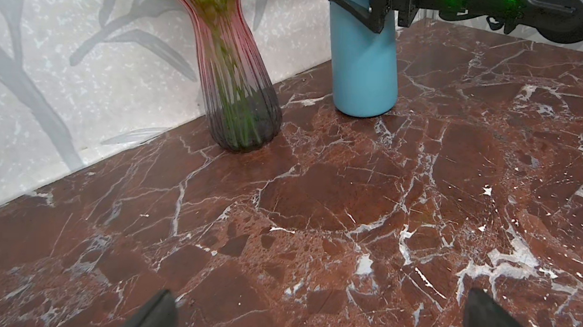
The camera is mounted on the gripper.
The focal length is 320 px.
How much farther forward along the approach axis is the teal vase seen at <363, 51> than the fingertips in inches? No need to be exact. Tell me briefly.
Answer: 14 in in the pointing direction.
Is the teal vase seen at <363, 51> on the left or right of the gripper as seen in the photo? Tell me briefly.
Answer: Right, no doubt.
